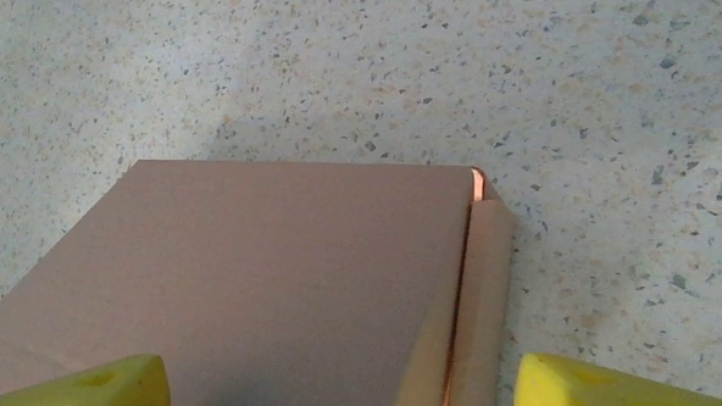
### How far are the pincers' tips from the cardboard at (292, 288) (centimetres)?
Looks like 3.4 centimetres.

